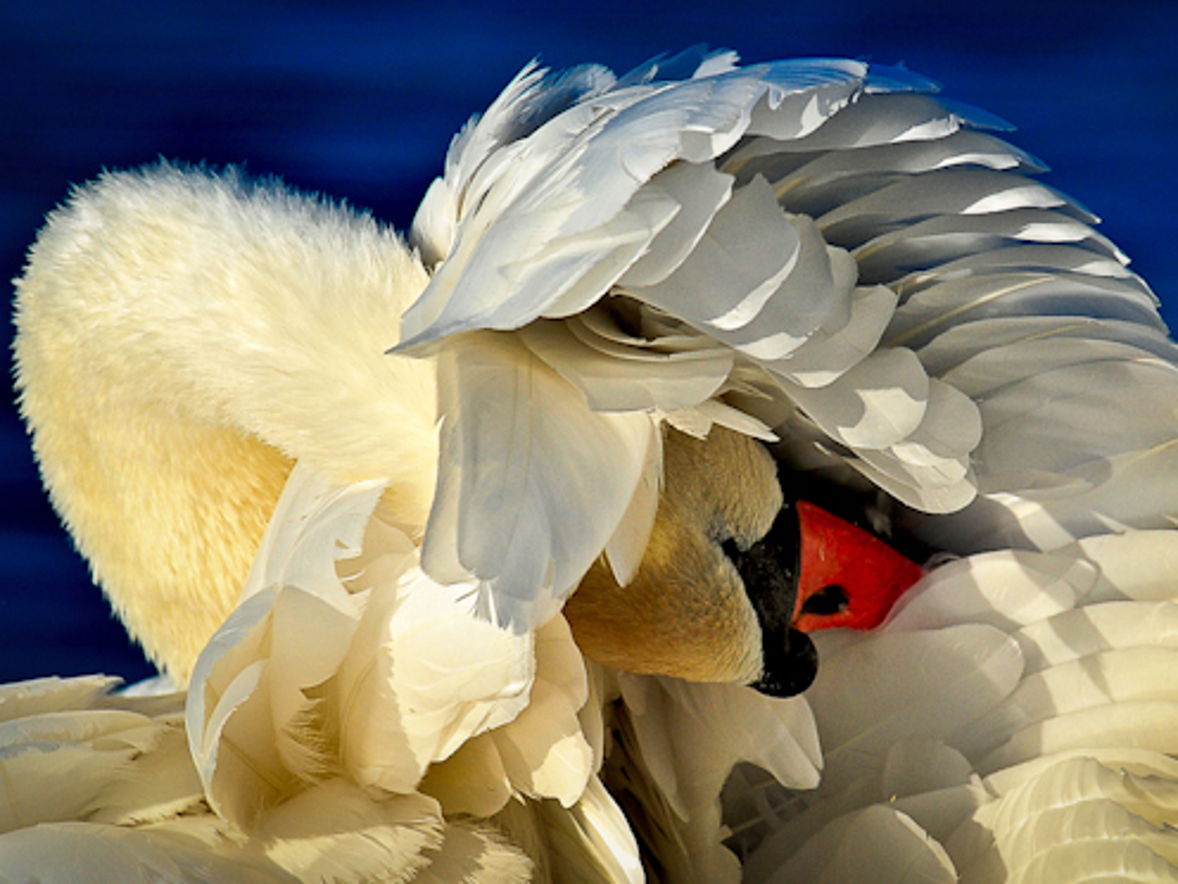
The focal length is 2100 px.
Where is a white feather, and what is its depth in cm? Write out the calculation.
Location: (526, 478)
Edge pixels: (516, 338), (533, 626)
Span in the image = √((533 - 516)² + (626 - 338)²) = 289 px
True span ≈ 8.5 cm
Distance from the camera = focal length · true span / span in the image = 2100 · 8.5 / 289 = 61.8 cm
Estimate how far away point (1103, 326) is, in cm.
85.7
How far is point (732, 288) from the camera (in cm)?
62.8
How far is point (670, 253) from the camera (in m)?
0.61
